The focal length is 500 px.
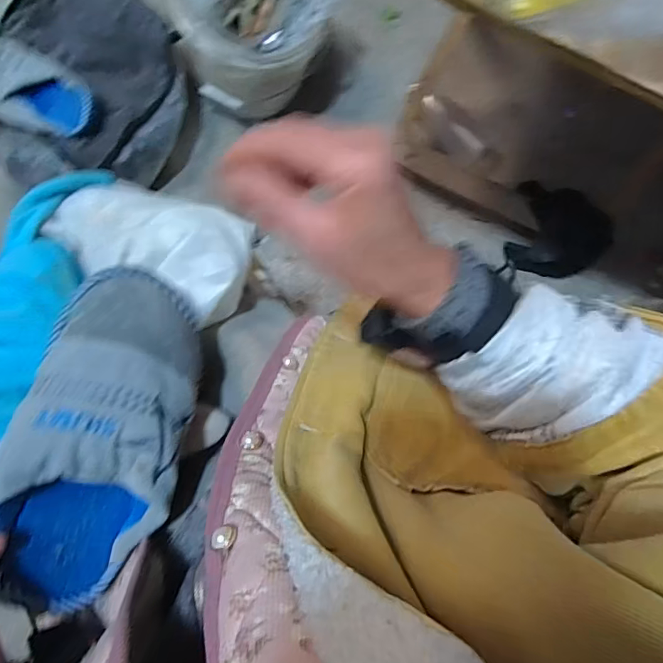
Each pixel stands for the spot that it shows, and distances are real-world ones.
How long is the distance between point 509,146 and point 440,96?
0.183 m

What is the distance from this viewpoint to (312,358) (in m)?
0.411

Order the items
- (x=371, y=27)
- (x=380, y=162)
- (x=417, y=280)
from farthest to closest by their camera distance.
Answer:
(x=371, y=27) → (x=417, y=280) → (x=380, y=162)

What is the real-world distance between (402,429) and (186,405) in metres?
0.157

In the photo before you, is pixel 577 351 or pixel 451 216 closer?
pixel 577 351

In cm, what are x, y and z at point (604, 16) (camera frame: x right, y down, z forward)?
(22.1, -25.7, 42.1)

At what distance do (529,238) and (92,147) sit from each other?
781mm

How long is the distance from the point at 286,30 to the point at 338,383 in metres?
0.698

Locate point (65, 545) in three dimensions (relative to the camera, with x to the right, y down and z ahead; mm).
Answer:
(-178, 143, 322)

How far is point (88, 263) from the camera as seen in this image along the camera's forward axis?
39.5cm

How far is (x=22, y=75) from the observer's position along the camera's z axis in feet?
2.483

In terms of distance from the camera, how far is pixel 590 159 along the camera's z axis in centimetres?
104.5

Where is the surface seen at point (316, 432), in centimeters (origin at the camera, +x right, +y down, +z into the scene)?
(-1.1, 7.1, 34.6)

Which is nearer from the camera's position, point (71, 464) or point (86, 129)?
point (71, 464)

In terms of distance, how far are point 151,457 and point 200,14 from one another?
677 millimetres

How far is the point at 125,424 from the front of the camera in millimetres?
309

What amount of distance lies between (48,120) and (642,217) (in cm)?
110.2

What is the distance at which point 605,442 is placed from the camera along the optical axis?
266 millimetres

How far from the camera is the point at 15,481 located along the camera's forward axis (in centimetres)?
28.1

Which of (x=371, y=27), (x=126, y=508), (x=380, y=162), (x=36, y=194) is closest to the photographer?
(x=380, y=162)

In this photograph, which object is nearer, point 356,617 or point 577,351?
point 356,617

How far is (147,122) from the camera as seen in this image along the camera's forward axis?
0.795 m

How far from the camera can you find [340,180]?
22.4cm
